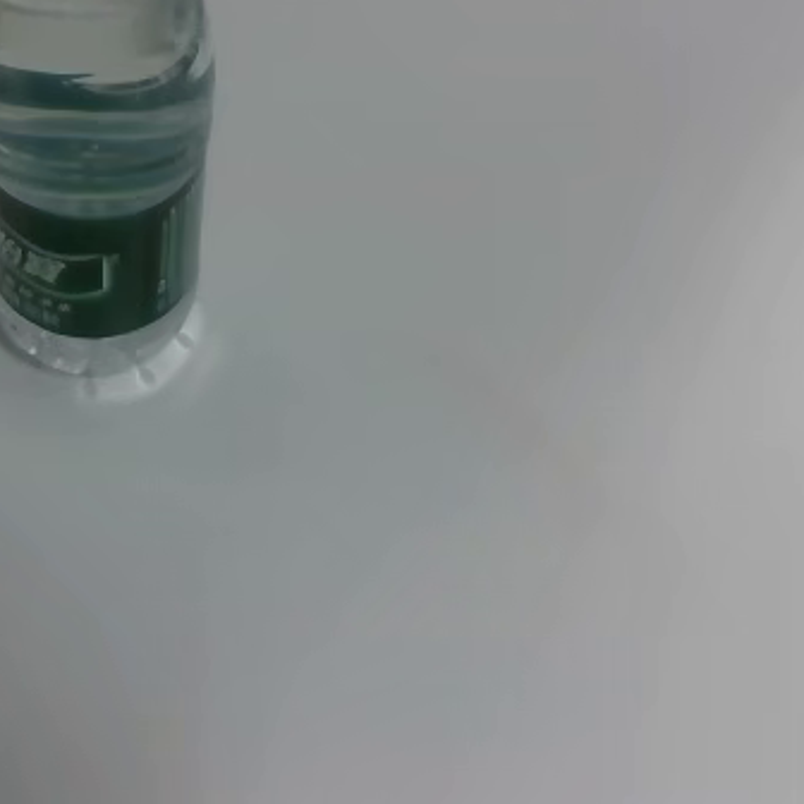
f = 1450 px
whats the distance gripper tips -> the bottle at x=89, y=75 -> ~22 centimetres
